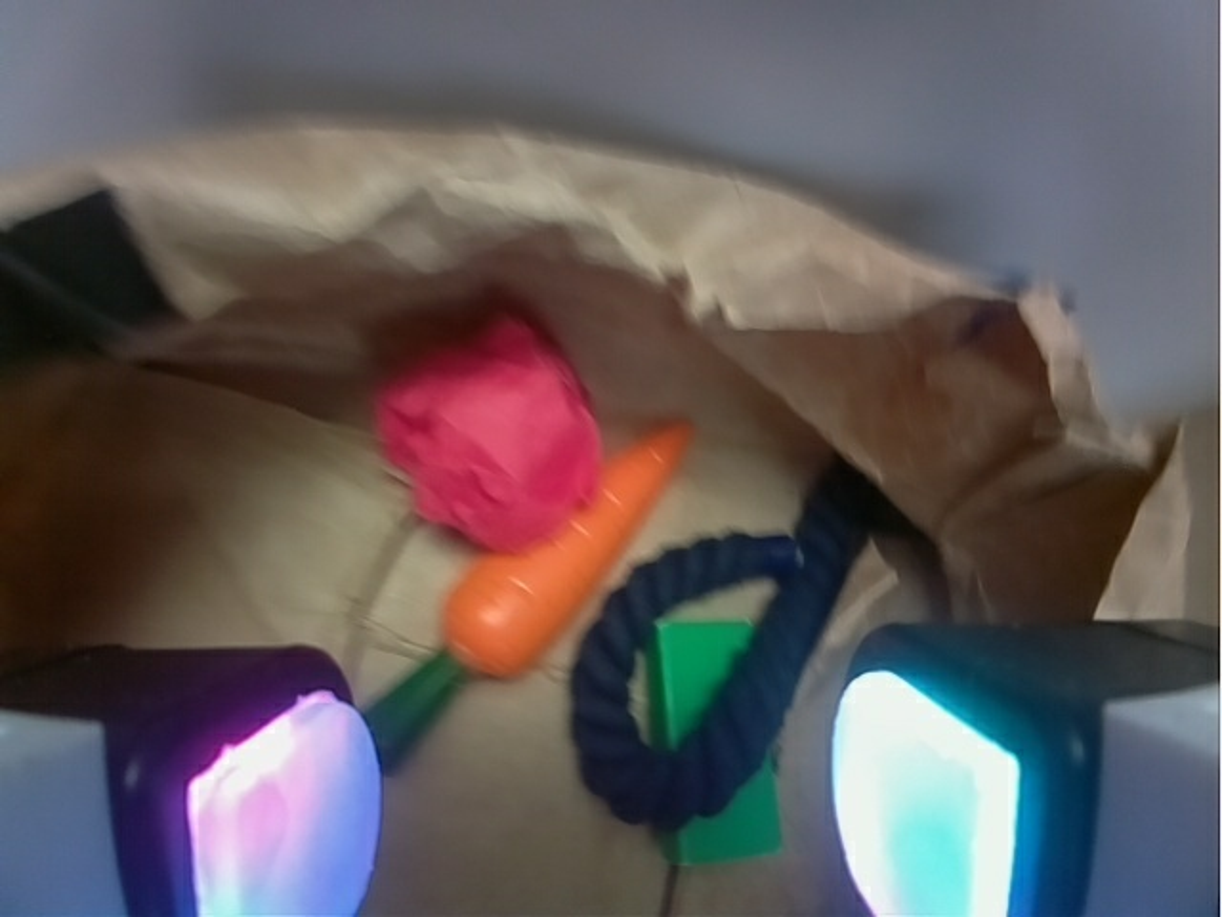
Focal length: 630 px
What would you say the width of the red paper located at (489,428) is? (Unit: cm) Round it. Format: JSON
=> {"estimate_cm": 5}
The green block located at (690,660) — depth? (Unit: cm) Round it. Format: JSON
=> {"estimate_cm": 17}
